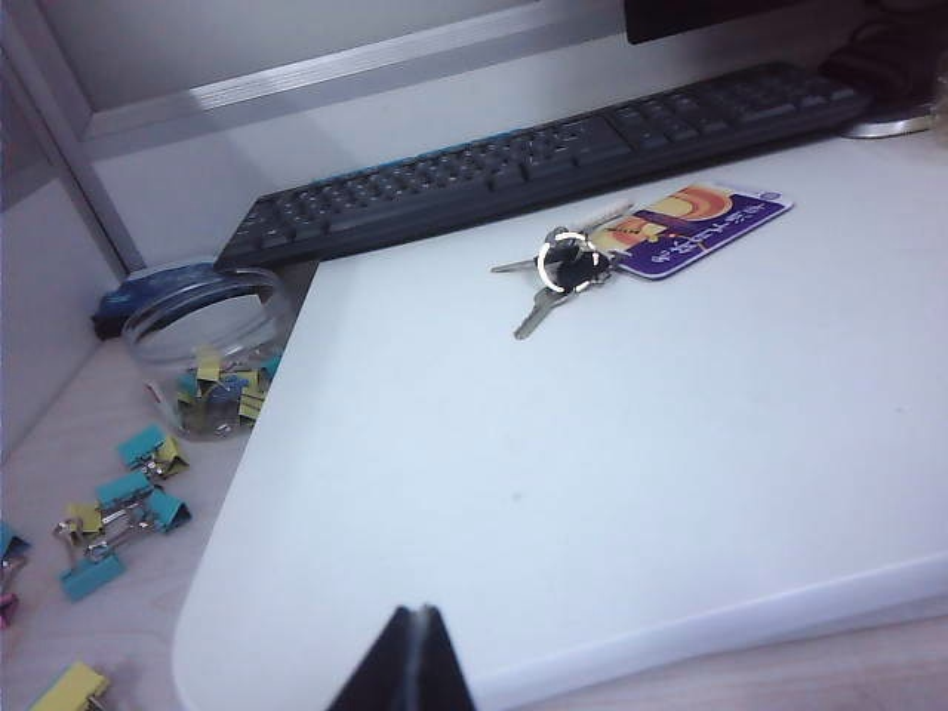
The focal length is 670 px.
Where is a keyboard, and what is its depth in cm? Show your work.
Pixel: (489, 178)
Opposite edges: (225, 247), (845, 86)
Span in the image = sqrt((845 - 225)^2 + (247 - 86)^2) = 641 px
Real span: about 42.6 cm
Distance = focal length * real span / span in the image = 670 * 42.6 / 641 = 44.5 cm
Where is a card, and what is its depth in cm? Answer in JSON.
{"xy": [667, 236], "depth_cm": 37.0}
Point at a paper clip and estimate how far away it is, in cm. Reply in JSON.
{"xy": [80, 685], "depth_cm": 25.2}
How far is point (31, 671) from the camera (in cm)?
28.4
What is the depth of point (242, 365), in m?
0.403
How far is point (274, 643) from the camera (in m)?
0.210
